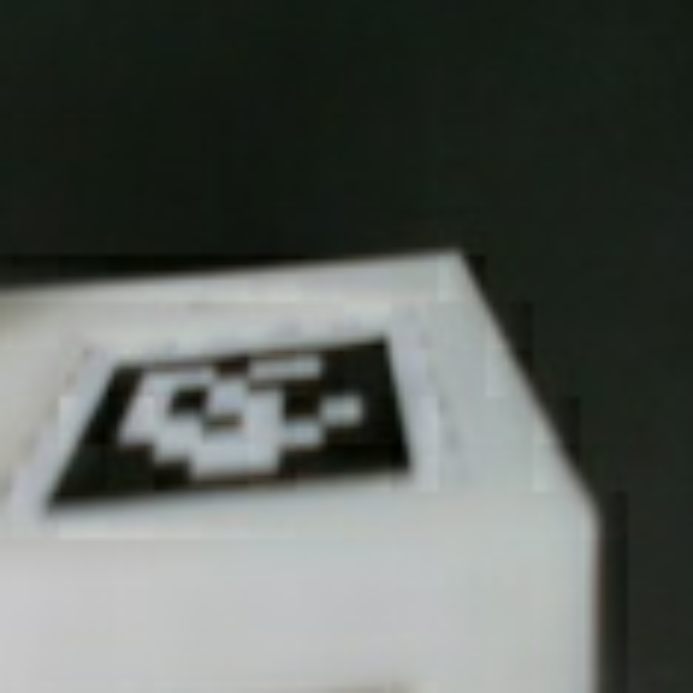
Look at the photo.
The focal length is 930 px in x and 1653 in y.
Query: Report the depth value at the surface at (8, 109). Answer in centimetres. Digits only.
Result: 13.3
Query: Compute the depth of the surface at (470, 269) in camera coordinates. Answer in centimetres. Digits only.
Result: 13.6
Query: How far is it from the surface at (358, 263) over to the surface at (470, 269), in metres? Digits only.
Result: 0.016
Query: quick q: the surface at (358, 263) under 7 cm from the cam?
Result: No
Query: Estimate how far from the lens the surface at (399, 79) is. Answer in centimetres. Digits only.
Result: 13.2
